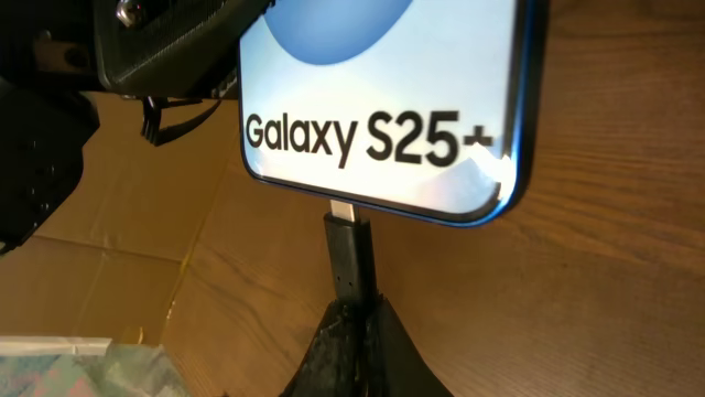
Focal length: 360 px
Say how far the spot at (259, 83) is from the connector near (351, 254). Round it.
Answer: About 0.05 meters
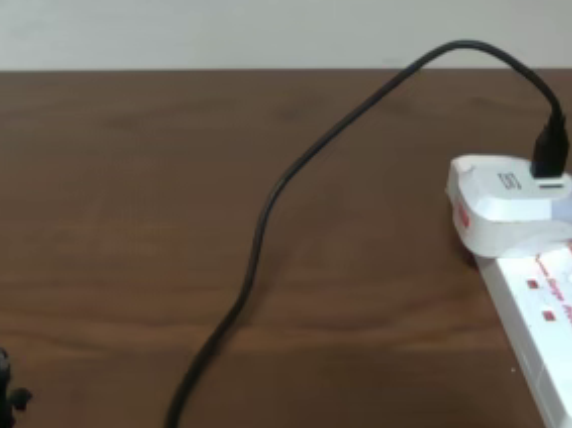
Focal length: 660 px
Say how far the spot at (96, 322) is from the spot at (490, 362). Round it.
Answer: About 0.20 meters
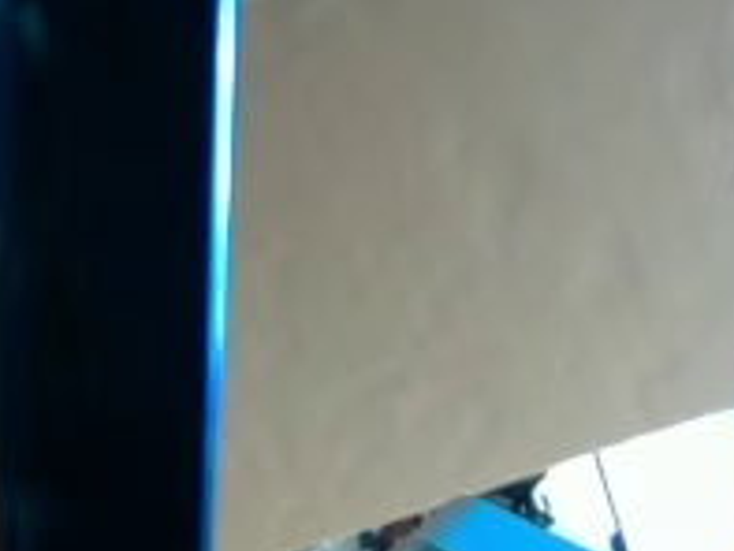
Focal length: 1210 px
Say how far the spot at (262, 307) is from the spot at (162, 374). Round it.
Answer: About 0.86 meters
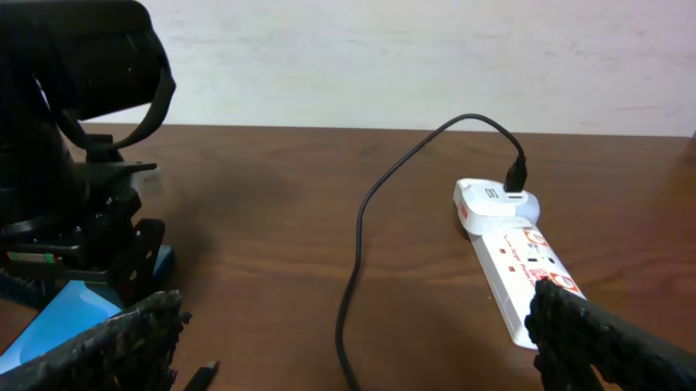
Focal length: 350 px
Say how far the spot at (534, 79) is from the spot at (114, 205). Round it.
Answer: About 0.57 meters
